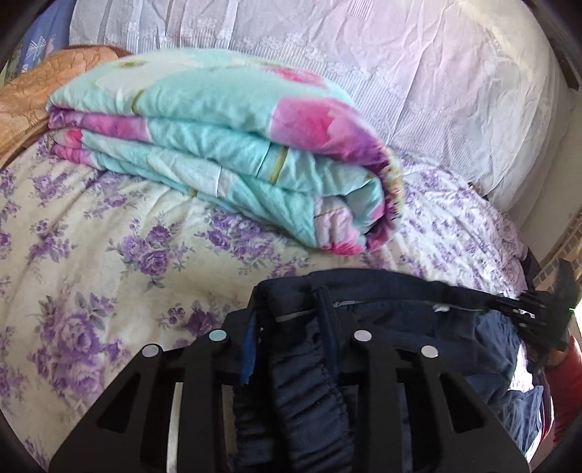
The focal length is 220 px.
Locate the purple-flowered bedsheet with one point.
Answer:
[91, 255]

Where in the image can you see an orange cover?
(29, 95)

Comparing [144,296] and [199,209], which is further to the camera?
[199,209]

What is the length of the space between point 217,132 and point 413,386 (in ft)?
0.658

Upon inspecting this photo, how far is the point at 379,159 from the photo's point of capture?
172 millimetres

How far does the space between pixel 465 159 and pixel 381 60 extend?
0.392 meters

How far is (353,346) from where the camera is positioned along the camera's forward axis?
7.2cm

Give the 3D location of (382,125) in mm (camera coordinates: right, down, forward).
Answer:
(258, -312, 522)

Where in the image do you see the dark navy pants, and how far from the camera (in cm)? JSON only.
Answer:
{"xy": [386, 309], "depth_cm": 17.4}

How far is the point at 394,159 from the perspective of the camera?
7.05 inches

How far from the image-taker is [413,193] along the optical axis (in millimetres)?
479

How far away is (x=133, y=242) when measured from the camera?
131 millimetres

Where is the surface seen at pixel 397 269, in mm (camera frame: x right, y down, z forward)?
(137, 38, 258)

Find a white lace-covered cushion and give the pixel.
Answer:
[400,73]

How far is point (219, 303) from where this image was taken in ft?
0.452

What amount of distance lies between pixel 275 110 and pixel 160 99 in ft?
0.331

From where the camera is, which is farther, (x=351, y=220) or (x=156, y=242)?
(x=351, y=220)

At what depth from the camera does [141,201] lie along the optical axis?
154 millimetres

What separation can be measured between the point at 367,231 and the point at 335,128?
0.113 meters

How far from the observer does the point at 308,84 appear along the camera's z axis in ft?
0.862

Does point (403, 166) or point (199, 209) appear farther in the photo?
point (403, 166)
